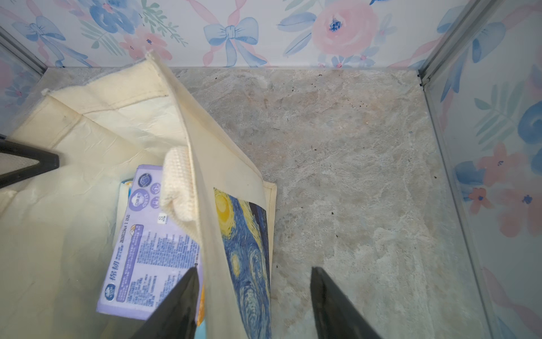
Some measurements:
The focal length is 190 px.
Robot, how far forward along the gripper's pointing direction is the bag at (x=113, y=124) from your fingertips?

15.5 cm

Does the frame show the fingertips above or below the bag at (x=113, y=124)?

below

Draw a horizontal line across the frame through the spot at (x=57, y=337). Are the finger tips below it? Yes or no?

no

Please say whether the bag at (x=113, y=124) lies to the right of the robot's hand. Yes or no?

no

